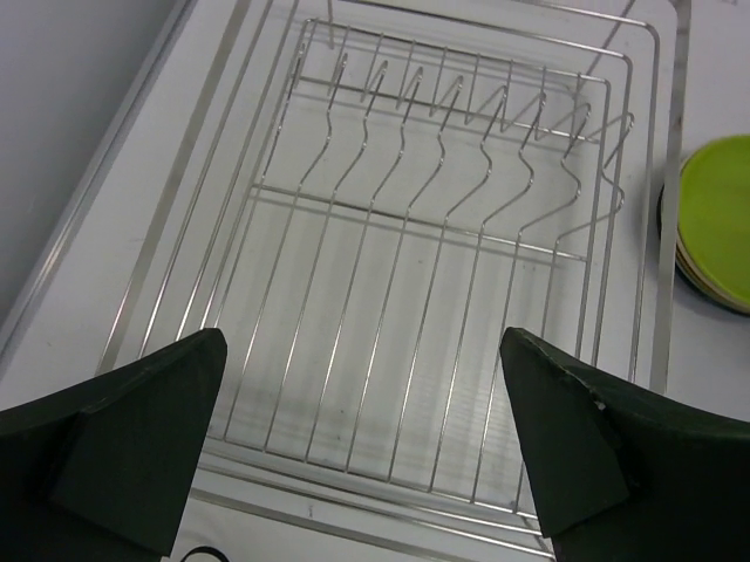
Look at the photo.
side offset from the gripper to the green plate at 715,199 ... 29.0 centimeters right
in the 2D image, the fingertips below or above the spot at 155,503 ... above
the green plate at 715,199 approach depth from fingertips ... 20.6 centimeters
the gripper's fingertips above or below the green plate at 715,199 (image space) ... below
